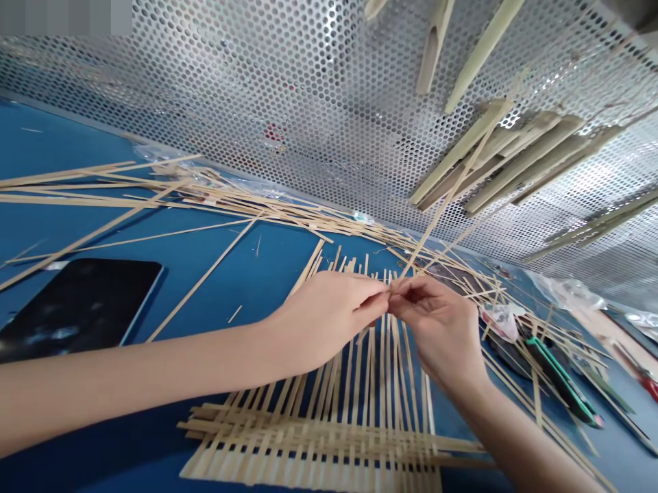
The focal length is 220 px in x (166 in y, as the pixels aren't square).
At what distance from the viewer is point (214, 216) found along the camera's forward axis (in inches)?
14.48

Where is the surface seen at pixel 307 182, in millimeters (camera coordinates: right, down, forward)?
(-47, -198, 506)

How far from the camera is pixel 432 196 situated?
0.48 metres

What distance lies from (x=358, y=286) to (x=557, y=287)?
0.97m

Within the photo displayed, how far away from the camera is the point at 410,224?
570mm

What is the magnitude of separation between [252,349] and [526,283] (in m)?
0.83

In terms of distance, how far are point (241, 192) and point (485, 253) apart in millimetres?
707

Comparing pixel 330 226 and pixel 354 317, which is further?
pixel 330 226

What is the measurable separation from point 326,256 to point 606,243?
827mm

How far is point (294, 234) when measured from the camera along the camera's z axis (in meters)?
0.40

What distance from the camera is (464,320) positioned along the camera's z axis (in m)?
0.17

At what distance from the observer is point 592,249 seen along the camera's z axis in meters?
0.60

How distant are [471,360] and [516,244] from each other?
649 millimetres

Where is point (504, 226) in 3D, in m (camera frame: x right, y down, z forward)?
(0.472, -0.071, 0.549)

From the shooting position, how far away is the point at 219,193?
0.41 meters

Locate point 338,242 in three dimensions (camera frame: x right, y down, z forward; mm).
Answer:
(20, -11, 427)

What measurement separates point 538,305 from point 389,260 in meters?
0.47

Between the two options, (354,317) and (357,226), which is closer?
(354,317)

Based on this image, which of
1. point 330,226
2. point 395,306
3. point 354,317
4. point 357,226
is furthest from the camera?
point 357,226

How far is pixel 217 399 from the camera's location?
0.600 ft

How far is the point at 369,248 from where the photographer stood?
0.45m

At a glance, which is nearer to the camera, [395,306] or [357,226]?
[395,306]

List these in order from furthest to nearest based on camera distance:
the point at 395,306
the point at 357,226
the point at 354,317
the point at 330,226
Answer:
the point at 357,226 > the point at 330,226 > the point at 395,306 > the point at 354,317
